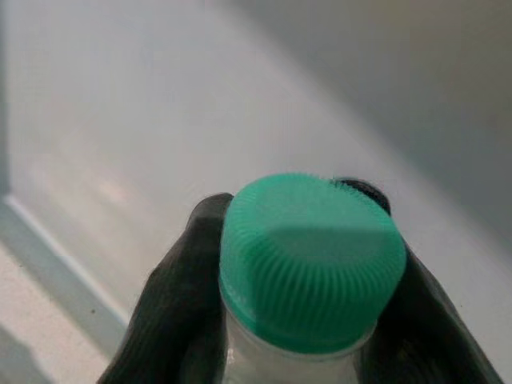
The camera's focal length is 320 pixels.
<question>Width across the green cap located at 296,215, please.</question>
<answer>Maybe 1.3 inches.</answer>
